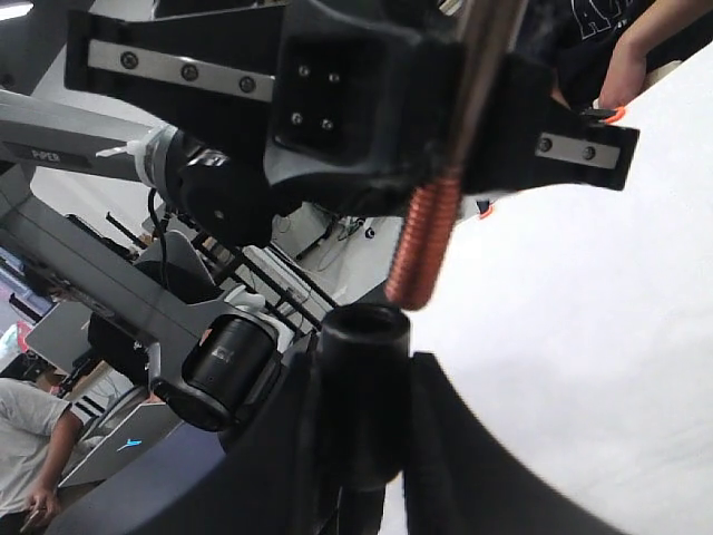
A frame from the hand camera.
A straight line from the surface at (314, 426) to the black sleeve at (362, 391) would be 1 centimetre long.
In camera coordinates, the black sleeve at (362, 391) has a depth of 10 centimetres.
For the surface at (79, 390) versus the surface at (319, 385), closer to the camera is the surface at (319, 385).
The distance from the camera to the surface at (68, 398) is 243 centimetres.
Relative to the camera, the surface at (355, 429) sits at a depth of 11 centimetres.
